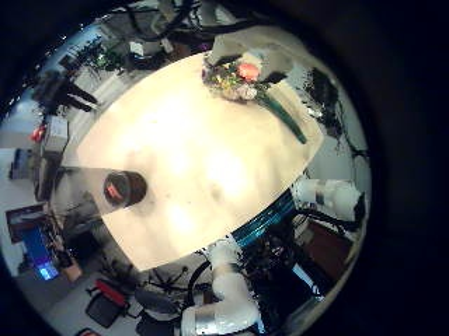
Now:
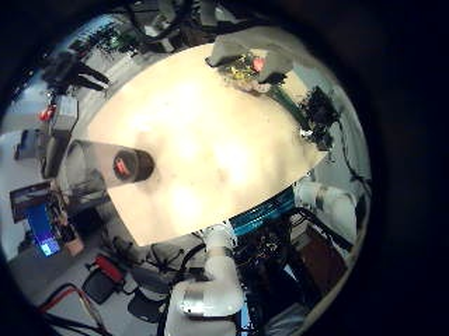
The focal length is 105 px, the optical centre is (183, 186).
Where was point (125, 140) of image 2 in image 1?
[115, 162]
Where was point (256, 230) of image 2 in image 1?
[259, 238]
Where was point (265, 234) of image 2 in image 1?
[269, 240]
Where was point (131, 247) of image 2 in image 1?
[131, 269]
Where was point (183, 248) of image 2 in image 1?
[186, 265]
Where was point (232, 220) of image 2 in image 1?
[234, 233]
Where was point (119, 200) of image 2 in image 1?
[114, 225]
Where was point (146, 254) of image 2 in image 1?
[148, 275]
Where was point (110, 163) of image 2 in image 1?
[100, 187]
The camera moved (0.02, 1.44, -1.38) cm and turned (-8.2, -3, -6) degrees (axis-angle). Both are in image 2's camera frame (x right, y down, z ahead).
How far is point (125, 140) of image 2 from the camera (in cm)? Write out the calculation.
Same point in image 1: (115, 162)
Lens distortion: too large to triangulate
Depth by eye ≈ 38.7 cm
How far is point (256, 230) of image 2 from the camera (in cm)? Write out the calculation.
Same point in image 1: (259, 238)
Lens distortion: too large to triangulate
Depth by eye ≈ 39.2 cm
